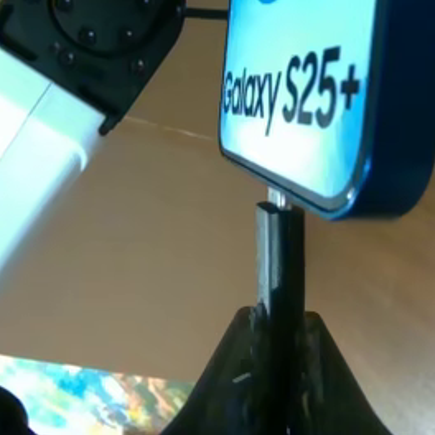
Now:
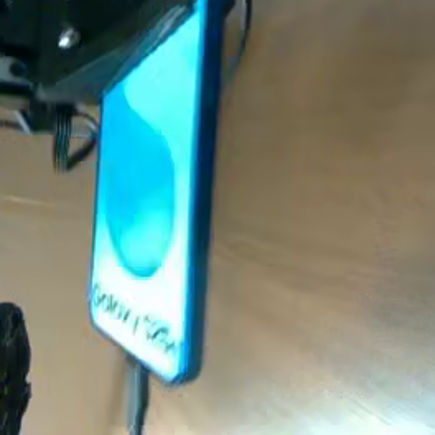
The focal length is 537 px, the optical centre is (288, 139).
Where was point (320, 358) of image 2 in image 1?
out of view
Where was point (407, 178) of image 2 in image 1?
out of view
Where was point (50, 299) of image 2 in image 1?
[205, 232]
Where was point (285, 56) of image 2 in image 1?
out of view
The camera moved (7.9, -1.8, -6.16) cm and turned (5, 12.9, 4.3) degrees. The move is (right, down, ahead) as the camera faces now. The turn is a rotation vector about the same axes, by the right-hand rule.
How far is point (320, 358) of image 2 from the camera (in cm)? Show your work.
In image 1: out of view, so can't triangulate
Depth ≈ 43.6 cm
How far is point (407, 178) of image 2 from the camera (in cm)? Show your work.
In image 1: out of view, so can't triangulate
Depth ≈ 39.0 cm
